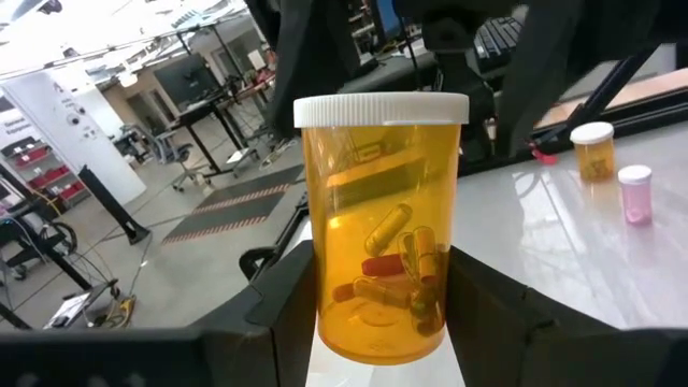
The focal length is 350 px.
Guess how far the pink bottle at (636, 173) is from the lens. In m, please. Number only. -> 0.361
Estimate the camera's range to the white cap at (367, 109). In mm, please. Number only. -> 76
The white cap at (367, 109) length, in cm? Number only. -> 4.3
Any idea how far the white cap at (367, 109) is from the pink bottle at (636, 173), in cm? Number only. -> 41.3
